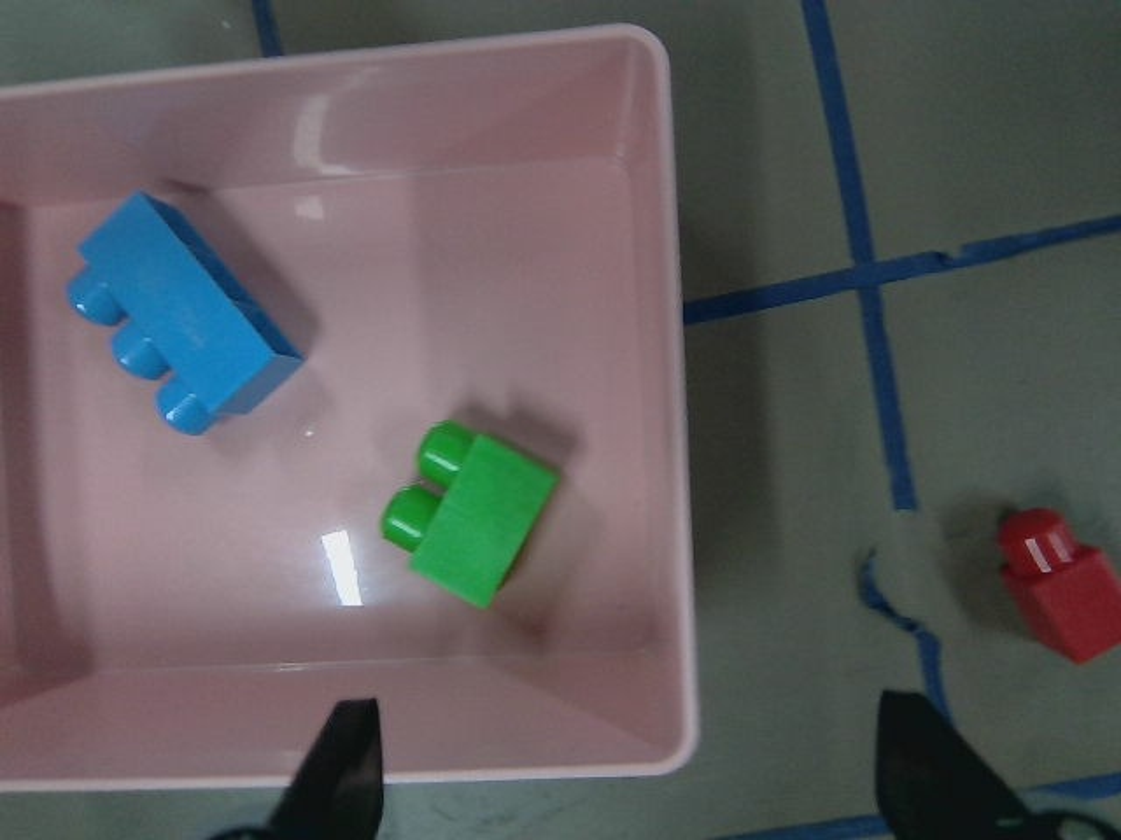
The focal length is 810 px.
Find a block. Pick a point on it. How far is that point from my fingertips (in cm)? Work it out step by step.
Where the fingertips would meet: pixel (625, 718), depth ~ 16.0 cm
Block: pixel (153, 275), depth ~ 34.1 cm
Ahead = object depth - fingertip depth = 34.1 - 16.0 = 18.1 cm
Right of the fingertips ~ -18.7 cm
Down from the fingertips ~ -11.9 cm
Total distance = sqrt(ahead**2 + right**2 + down**2) = sqrt(18.1**2 + (-18.7)**2 + (-11.9)**2) = 28.6 cm
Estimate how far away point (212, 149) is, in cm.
32.8
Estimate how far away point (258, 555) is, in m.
0.370
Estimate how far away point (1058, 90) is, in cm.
34.6
